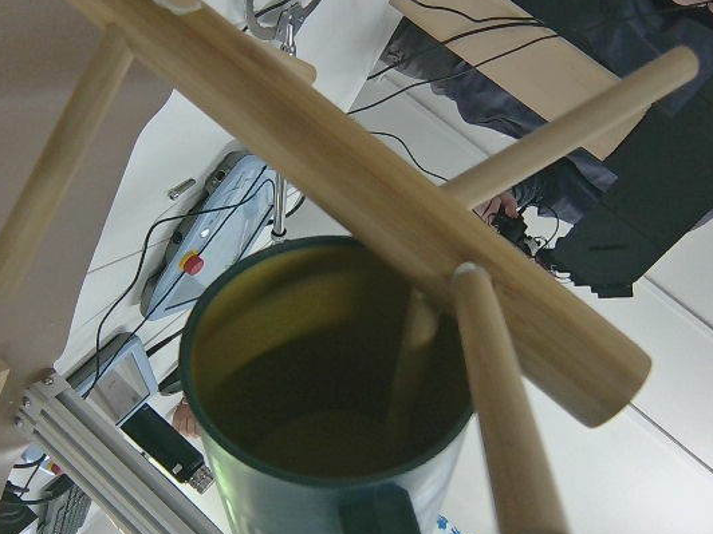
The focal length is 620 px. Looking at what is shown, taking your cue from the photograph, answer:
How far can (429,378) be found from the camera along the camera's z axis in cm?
17.5

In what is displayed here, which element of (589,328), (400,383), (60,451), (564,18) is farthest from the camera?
(564,18)

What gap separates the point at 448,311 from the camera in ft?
0.521

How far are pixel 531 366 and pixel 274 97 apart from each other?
0.094 m

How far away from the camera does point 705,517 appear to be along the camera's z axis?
96.90 inches

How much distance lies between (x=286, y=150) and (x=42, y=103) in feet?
0.831

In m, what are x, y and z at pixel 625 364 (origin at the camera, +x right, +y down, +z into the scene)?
(0.063, 0.023, 0.147)

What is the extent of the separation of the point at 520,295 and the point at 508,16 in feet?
2.782

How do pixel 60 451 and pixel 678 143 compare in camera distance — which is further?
pixel 678 143

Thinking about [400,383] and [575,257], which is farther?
[575,257]

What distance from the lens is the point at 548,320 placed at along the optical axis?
0.149m

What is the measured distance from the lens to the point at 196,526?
21.47 inches

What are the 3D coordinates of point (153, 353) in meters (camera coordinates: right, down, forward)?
(-0.370, 0.159, 1.134)

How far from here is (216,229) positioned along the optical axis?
0.897 metres

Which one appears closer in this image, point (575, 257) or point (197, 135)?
point (197, 135)

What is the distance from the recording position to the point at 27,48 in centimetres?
31.4

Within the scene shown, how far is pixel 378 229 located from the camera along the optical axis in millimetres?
157

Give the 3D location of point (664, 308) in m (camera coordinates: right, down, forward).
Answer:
(1.116, 0.151, 2.270)

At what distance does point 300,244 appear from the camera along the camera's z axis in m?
0.177

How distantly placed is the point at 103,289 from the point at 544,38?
27.42 inches

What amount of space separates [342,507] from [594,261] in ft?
2.938

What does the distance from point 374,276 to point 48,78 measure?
25.5cm

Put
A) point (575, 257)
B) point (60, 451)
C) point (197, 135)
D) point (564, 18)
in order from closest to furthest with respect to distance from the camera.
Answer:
point (60, 451) → point (197, 135) → point (575, 257) → point (564, 18)
